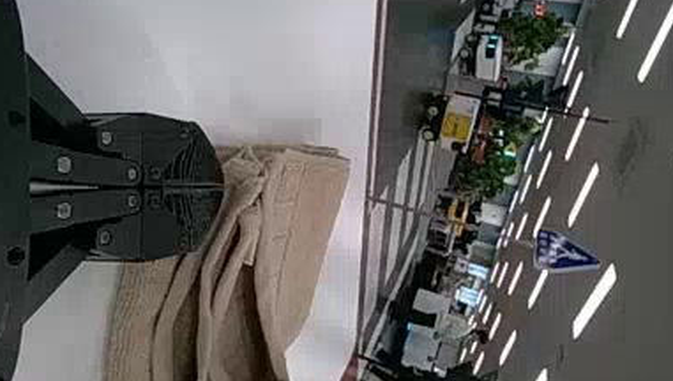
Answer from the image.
Query: Give the depth of the point at (279,235) relative to the camera. Report lengths in cm.
Result: 35.9 cm
Query: Give an estimate of the distance between the towel at pixel (302,233) and the point at (279,235). Report lengths in cm.
Result: 4.0 cm
Query: How far away does the towel at pixel (302,233) sit from the point where this was shot in cm?
Result: 39.4 cm
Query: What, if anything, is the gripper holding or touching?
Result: A beige or brown cloth.
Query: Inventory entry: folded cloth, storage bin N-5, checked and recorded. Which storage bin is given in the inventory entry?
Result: N-5
Query: How far does the camera sit from the point at (246,6) in cm?
Result: 27.4 cm
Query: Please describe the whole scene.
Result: A black gripper enters from the left side of the image, with a folded beige or brown cloth at its tip over a white surface. To the right, a large indoor space appears turned on its side, with rows of bright ceiling lights, green plants, assorted equipment and a hanging blue and white sign.
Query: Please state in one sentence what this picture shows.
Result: The picture shows a black gripper at a folded piece of beige or brown cloth on a white surface, with a large, brightly lit indoor space in the background.
